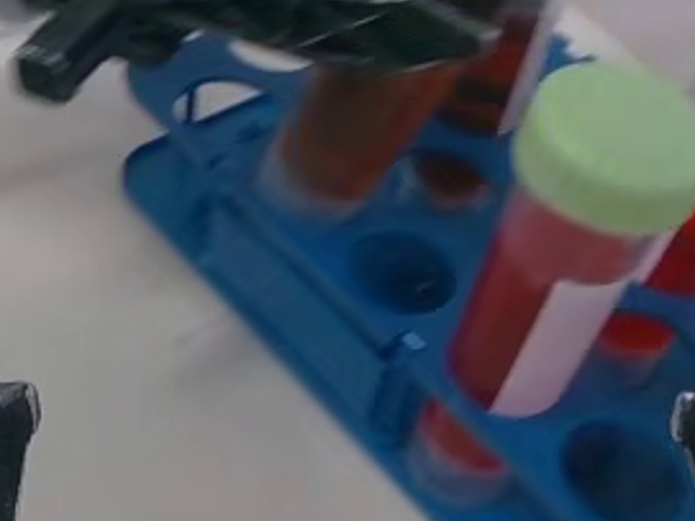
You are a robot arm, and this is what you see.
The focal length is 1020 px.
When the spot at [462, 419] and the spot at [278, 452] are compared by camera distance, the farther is the spot at [278, 452].
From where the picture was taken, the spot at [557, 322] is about 206 mm away.
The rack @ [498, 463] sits 245 mm from the camera.
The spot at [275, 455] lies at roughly 272 mm from the camera.
